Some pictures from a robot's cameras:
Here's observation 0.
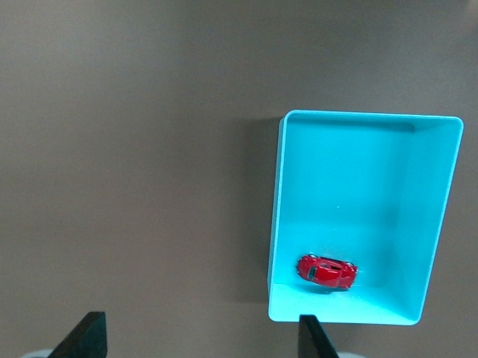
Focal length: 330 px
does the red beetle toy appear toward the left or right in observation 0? Right
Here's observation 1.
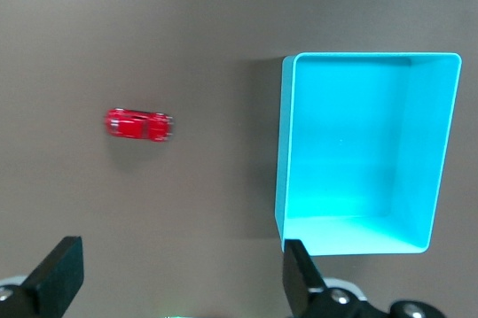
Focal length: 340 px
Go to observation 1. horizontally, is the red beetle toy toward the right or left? Left
